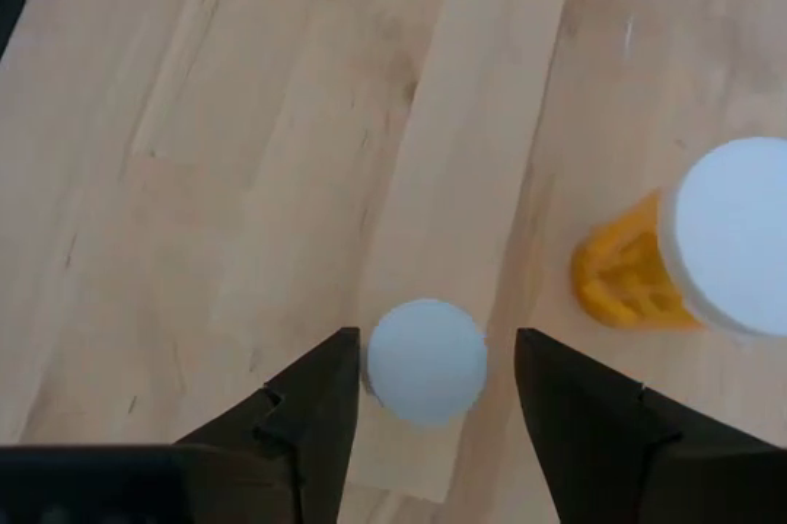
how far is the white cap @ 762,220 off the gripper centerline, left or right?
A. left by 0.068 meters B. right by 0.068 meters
B
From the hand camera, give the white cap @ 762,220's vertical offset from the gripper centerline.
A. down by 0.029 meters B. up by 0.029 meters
B
